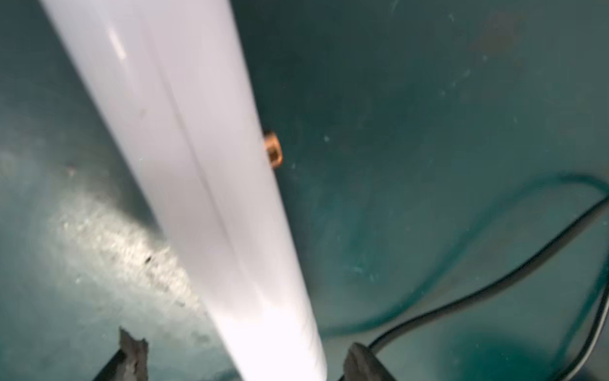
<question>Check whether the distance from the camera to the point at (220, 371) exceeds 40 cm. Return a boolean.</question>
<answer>False</answer>
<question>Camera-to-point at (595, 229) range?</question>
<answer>19.2 cm.</answer>
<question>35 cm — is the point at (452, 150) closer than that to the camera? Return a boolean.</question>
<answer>True</answer>
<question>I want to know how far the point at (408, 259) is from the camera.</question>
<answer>16.0 cm.</answer>
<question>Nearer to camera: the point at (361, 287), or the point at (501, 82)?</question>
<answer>The point at (501, 82).</answer>
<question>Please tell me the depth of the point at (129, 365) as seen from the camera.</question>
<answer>7.8 cm.</answer>
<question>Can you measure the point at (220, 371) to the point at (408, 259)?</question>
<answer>9.9 cm.</answer>
